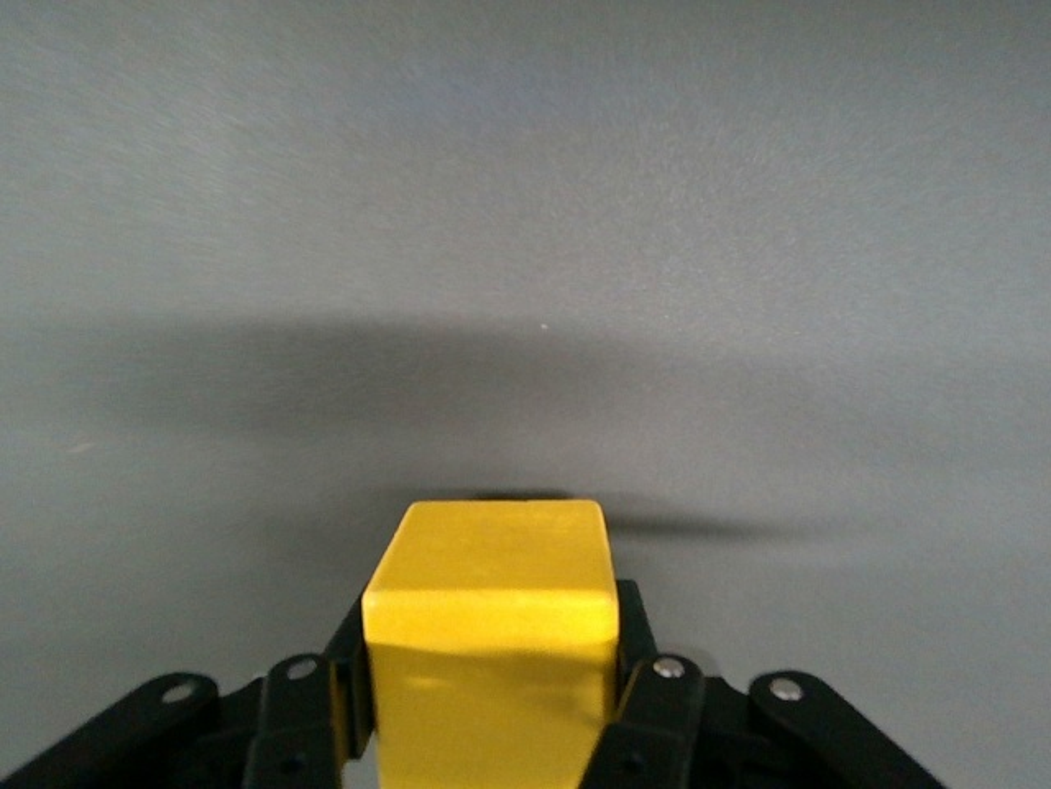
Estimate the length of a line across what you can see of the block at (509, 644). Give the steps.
Real span: about 5.0 cm
Edges: (365, 644), (618, 644)
Span in pixels = 618 - 365 = 253 px
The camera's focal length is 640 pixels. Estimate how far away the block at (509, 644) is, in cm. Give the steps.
Distance from the camera = focal length * real span / span in pixels = 640 * 5.0 / 253 = 12.6 cm
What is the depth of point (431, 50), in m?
0.15
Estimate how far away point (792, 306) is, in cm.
16.6
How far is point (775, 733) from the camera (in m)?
0.10
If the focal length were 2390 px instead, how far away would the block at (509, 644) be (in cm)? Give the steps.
Distance from the camera = focal length * real span / span in pixels = 2390 * 5.0 / 253 = 47.2 cm
